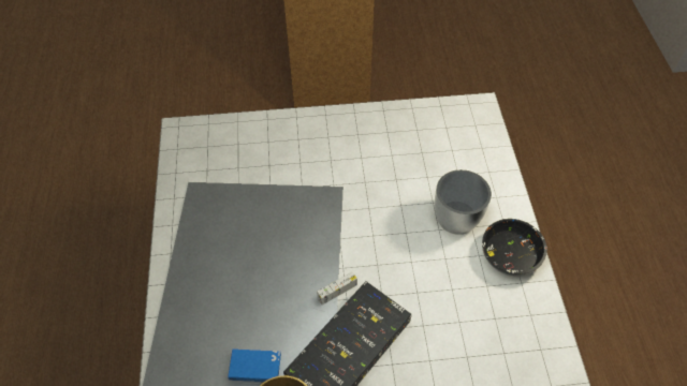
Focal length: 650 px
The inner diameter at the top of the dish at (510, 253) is 9 cm.
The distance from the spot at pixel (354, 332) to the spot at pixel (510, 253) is 28 cm.
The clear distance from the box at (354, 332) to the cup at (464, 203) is 15 cm.
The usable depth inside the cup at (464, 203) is 7 cm.
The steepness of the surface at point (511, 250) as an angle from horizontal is 0°.
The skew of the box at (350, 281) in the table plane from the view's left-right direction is 32°.
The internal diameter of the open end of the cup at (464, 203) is 7 cm.
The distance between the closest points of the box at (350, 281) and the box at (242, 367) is 9 cm.
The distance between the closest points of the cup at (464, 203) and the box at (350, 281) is 16 cm.
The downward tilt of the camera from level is 54°.
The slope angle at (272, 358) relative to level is 0°.
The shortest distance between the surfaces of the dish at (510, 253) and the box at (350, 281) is 20 cm.
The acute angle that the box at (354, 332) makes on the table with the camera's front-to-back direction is 40°.
